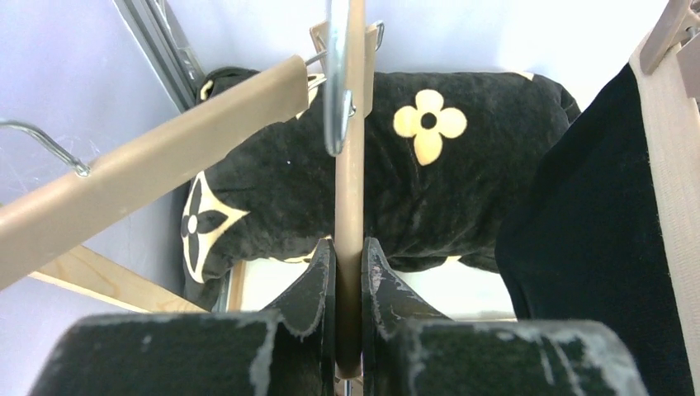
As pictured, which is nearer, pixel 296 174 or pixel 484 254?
pixel 296 174

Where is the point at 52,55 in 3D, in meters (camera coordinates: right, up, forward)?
(-0.265, 0.126, 0.309)

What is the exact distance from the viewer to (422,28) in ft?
1.696

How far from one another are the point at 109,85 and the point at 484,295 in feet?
1.956

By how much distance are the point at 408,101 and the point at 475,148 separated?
0.364ft

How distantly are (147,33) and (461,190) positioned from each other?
44.7cm

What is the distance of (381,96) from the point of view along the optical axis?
490 millimetres

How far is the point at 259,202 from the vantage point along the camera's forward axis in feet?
1.483

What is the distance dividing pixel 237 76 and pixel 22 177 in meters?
0.338

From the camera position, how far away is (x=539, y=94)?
53.8 cm

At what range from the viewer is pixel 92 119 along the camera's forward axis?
0.360m

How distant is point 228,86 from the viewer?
53.0cm

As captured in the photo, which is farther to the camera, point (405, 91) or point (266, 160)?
point (405, 91)

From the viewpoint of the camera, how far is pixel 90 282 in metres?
0.222

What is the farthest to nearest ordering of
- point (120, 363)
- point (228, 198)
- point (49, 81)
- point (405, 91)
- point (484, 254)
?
point (484, 254) > point (405, 91) > point (228, 198) > point (49, 81) > point (120, 363)

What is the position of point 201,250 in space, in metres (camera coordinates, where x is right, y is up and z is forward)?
(-0.204, -0.068, 0.469)

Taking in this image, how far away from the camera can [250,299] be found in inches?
22.38

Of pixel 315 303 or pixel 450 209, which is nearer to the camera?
pixel 315 303

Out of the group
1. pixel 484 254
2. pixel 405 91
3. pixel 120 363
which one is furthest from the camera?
pixel 484 254

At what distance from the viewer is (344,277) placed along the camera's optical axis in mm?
120

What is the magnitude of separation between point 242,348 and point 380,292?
0.193ft

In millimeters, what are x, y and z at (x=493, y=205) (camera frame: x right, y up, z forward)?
(187, -9, 484)
